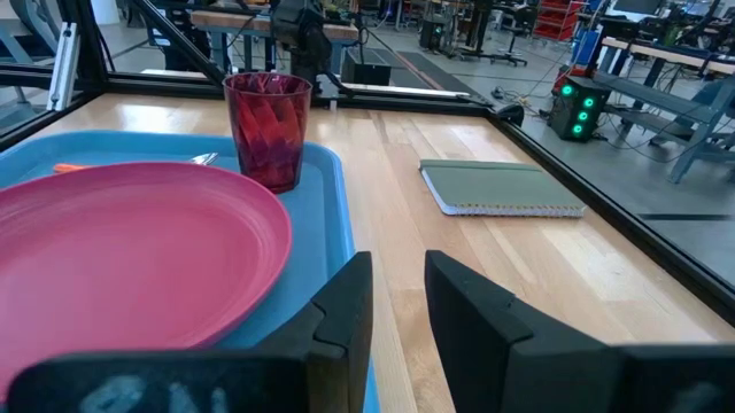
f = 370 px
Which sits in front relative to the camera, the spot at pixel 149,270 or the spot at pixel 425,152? The spot at pixel 149,270
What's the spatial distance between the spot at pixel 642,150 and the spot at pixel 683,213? 46.2 inches
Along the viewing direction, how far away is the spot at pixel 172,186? 14.5 inches
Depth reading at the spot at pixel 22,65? 25.9 inches
